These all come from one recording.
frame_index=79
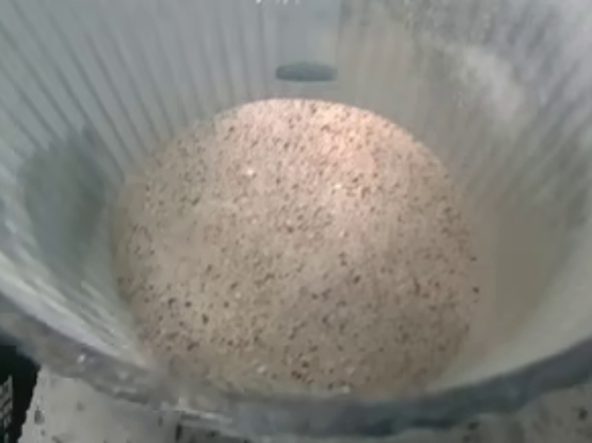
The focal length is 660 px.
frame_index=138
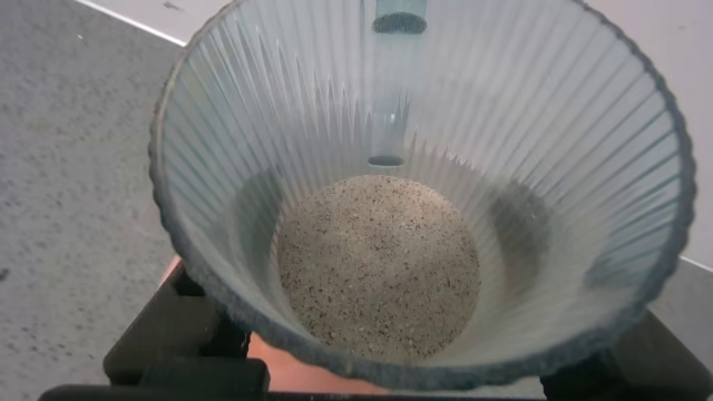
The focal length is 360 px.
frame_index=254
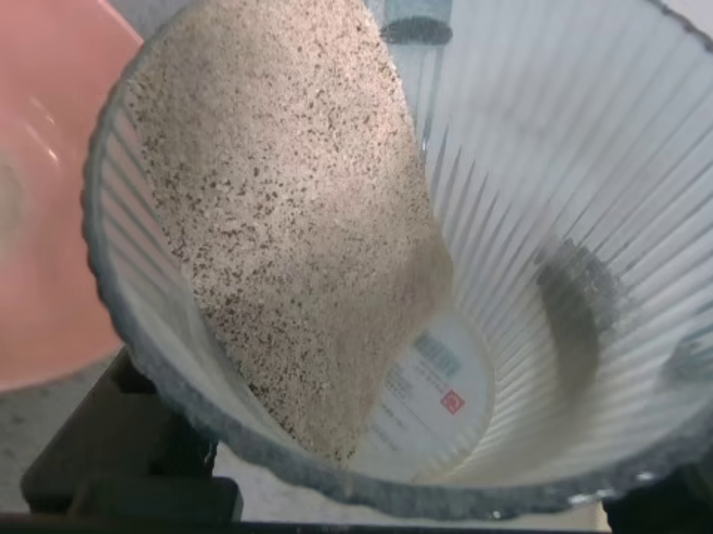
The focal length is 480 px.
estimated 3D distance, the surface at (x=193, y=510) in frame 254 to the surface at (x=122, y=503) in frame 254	1 cm.
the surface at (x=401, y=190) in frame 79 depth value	16 cm.
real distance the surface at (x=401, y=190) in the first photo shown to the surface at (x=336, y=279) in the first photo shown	3 cm.
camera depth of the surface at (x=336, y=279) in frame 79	15 cm.
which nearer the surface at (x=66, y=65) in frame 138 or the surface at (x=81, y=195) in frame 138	The surface at (x=81, y=195) in frame 138.
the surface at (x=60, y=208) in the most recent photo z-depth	21 cm.
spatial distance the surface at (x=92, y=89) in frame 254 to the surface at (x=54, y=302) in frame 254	9 cm.
